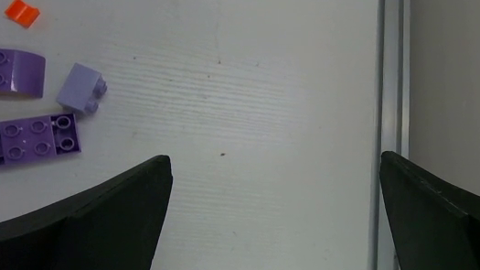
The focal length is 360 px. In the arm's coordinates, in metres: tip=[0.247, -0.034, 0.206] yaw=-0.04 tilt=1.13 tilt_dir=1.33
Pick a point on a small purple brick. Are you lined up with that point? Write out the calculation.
Small purple brick: pixel (83, 88)
Where the gripper would land if lowered straight down: (199, 178)
Gap right in the image ≈ -0.094 m
Gap up in the image ≈ 0.063 m
Image right, in the arm's axes = (cos(yaw), sin(yaw)) = (cos(-0.04), sin(-0.04)) = (0.999, -0.040)
Image up, in the arm's axes = (-sin(yaw), cos(yaw)) = (0.040, 0.999)
Move = gap right * image right + gap up * image up = -0.094 * (0.999, -0.040) + 0.063 * (0.040, 0.999) = (-0.091, 0.067) m
Goal = tip + move = (0.247, -0.034) + (-0.091, 0.067) = (0.156, 0.033) m
Length of the move = sqrt((-0.091)^2 + 0.067^2) = 0.113 m
Lined up (within 0.02 m)? 0.113 >= 0.02, so no
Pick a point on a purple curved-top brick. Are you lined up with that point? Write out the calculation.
Purple curved-top brick: pixel (18, 70)
Where the gripper would land if lowered straight down: (199, 178)
Gap right in the image ≈ -0.138 m
Gap up in the image ≈ 0.076 m
Image right, in the arm's axes = (cos(yaw), sin(yaw)) = (cos(-0.04), sin(-0.04)) = (0.999, -0.040)
Image up, in the arm's axes = (-sin(yaw), cos(yaw)) = (0.040, 0.999)
Move = gap right * image right + gap up * image up = -0.138 * (0.999, -0.040) + 0.076 * (0.040, 0.999) = (-0.135, 0.081) m
Goal = tip + move = (0.247, -0.034) + (-0.135, 0.081) = (0.112, 0.047) m
Length of the move = sqrt((-0.135)^2 + 0.081^2) = 0.157 m
Lined up (within 0.02 m)? 0.157 >= 0.02, so no
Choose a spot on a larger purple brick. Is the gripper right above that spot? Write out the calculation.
Larger purple brick: pixel (31, 139)
Where the gripper would land if lowered straight down: (199, 178)
Gap right in the image ≈ -0.124 m
Gap up in the image ≈ 0.025 m
Image right, in the arm's axes = (cos(yaw), sin(yaw)) = (cos(-0.04), sin(-0.04)) = (0.999, -0.040)
Image up, in the arm's axes = (-sin(yaw), cos(yaw)) = (0.040, 0.999)
Move = gap right * image right + gap up * image up = -0.124 * (0.999, -0.040) + 0.025 * (0.040, 0.999) = (-0.123, 0.030) m
Goal = tip + move = (0.247, -0.034) + (-0.123, 0.030) = (0.124, -0.004) m
Length of the move = sqrt((-0.123)^2 + 0.030^2) = 0.127 m
Lined up (within 0.02 m)? 0.127 >= 0.02, so no
